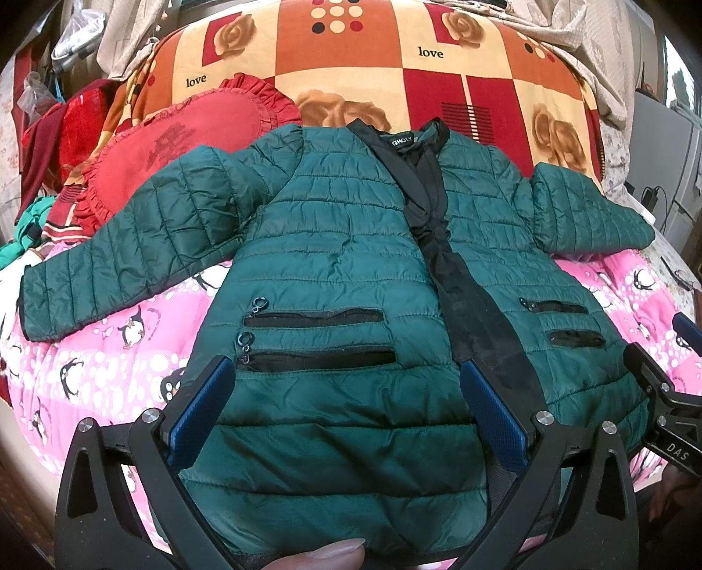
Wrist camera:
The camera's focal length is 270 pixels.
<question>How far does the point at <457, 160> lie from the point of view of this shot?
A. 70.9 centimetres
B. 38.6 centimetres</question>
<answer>B</answer>
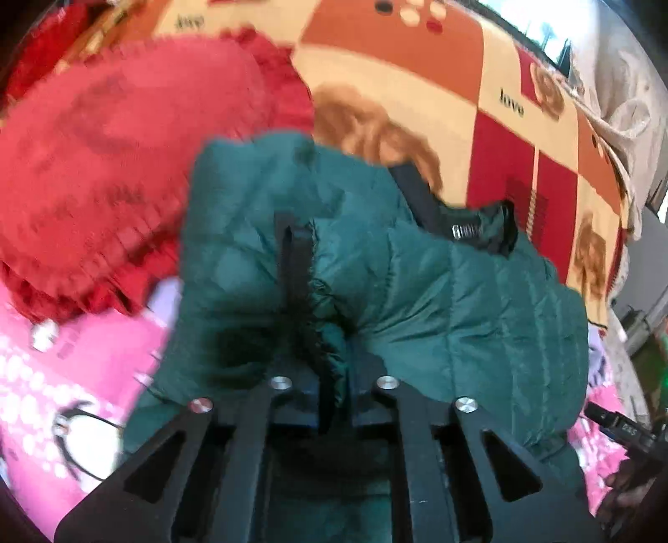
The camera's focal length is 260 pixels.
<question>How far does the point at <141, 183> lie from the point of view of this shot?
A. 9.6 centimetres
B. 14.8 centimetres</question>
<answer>B</answer>
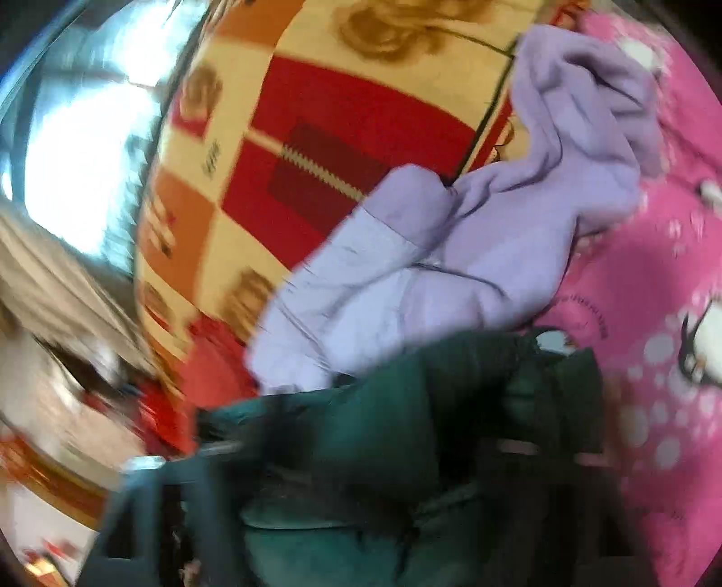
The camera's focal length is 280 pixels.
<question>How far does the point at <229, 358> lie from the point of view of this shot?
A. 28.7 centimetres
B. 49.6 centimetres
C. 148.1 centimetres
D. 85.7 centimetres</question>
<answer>B</answer>
